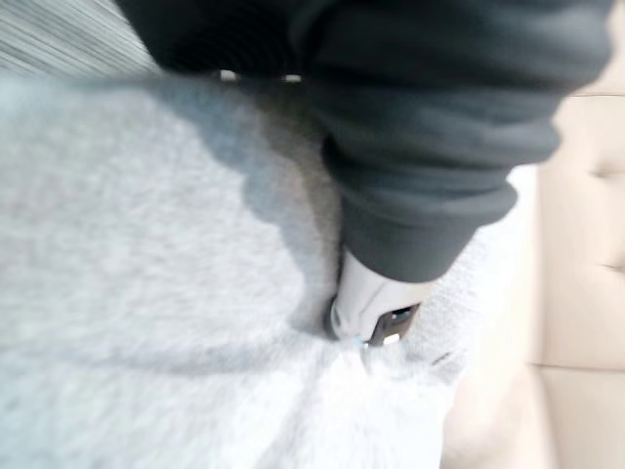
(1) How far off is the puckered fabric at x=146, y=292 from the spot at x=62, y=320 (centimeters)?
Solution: 1.6
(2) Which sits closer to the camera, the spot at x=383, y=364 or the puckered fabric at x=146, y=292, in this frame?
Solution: puckered fabric at x=146, y=292
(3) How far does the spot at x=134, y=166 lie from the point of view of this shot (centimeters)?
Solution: 7.2
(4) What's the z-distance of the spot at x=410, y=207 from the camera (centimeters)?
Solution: 6.3
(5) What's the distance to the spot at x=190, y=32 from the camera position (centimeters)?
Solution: 7.0
